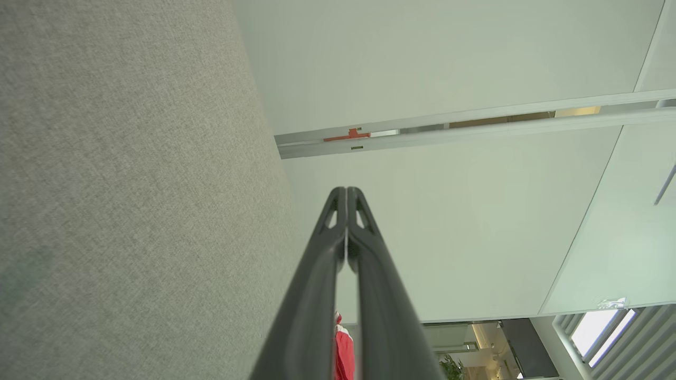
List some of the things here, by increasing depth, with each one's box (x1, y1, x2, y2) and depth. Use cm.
- white cabinet: [234, 0, 663, 135], 65.2 cm
- white cabinet: [283, 127, 619, 323], 89.6 cm

